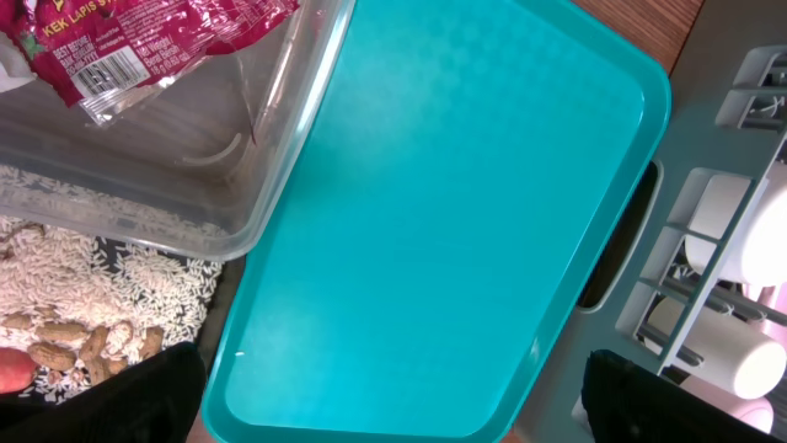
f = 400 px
How much more forward travel do the fingers need to be level with the teal plastic tray at <490, 123>? Tell me briefly.
246 millimetres or so.
If I'm looking through this camera, how far away is the red crinkled snack wrapper at <100, 44>? Tell me briefly.
196 millimetres.
Quick one: lateral offset from the jaws to the red crinkled snack wrapper at <100, 44>? Tell me briefly.
Probably 145 millimetres to the left.
How far apart sideways are the gripper tips and the teal plastic tray at <490, 123>, and in what direction? Tell me briefly.
About 75 millimetres to the right.
Measure how far the red crinkled snack wrapper at <100, 44> sits above or below the gripper's centerline in the wrist view. Tell me briefly.
Moving 65 millimetres up aligns it.
